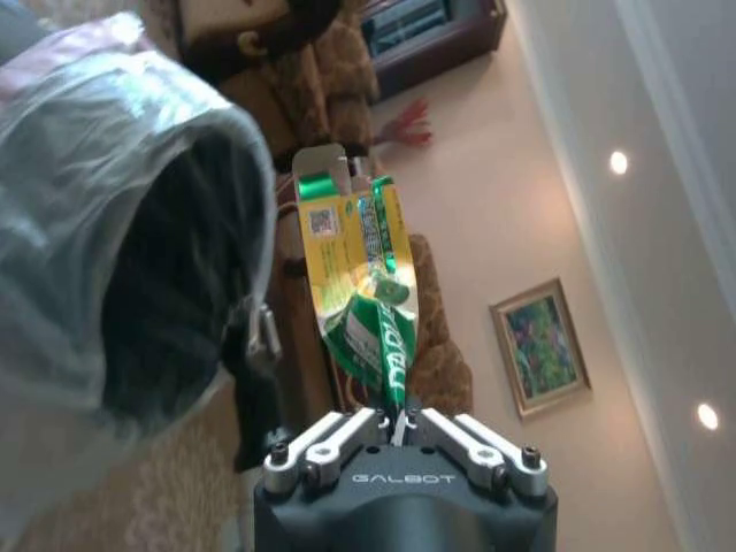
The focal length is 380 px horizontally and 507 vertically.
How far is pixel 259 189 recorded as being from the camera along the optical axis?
411mm

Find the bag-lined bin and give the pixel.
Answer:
(127,263)

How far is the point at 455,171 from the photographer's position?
11.074 ft

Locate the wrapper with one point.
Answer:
[362,286]

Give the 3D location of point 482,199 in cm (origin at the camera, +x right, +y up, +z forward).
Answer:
(97.5, 52.5, 329.2)

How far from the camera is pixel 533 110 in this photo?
10.812 feet

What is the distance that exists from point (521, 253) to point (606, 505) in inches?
60.01

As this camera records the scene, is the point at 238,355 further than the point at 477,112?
No

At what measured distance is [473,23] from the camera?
311.9cm

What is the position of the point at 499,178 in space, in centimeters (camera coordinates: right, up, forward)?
(112.6, 66.1, 328.4)

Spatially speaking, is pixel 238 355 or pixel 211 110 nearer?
pixel 211 110

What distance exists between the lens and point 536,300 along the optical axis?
2.974 metres

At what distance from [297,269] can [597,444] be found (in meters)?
2.529

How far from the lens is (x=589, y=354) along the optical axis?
2851 mm

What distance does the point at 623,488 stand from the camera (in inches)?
104.80

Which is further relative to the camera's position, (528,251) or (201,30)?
(528,251)

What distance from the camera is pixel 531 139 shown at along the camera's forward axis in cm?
326.7

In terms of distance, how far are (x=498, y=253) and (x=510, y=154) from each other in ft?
2.262

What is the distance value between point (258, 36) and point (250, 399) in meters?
1.294
